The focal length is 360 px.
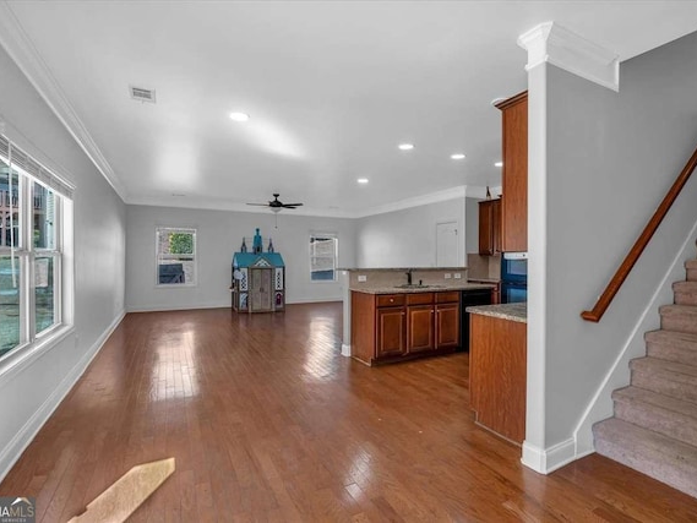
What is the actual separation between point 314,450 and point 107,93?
3305mm

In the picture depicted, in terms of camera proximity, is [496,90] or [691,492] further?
[496,90]

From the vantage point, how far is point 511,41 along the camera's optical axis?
232 centimetres

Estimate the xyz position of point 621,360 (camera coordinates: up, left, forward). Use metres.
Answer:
(-0.70, -1.94, 2.55)

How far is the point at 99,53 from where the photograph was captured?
2454mm

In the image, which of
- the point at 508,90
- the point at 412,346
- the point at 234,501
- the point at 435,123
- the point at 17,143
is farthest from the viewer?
the point at 412,346

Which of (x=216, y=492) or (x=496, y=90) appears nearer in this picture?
(x=216, y=492)

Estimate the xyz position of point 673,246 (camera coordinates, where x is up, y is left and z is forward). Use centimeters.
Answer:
(12, -257, 284)

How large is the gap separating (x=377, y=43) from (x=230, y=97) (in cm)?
145

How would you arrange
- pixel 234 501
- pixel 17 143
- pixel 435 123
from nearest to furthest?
pixel 234 501 < pixel 17 143 < pixel 435 123

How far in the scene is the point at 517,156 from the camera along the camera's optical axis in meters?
2.46

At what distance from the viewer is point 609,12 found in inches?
79.6

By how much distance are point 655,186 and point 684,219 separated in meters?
0.48

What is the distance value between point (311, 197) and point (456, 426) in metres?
6.49

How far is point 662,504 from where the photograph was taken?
1.85 metres

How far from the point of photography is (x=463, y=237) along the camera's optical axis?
6899 mm

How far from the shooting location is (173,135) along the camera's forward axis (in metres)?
4.10

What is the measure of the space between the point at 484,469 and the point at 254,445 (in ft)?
4.87

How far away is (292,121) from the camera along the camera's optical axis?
372 centimetres

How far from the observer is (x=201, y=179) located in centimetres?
645

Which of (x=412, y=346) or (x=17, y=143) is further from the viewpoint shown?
(x=412, y=346)

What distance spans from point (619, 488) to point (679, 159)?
2.52 m

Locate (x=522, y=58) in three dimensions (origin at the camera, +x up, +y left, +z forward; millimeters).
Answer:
(1421, -1215, 2512)
